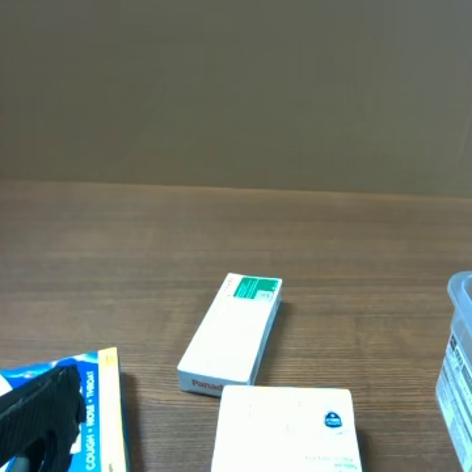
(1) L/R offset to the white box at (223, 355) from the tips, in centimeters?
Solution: From here, 4.6cm left.
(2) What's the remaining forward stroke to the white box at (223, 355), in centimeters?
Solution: Estimated 16.2cm.
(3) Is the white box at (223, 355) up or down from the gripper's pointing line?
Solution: Go down.
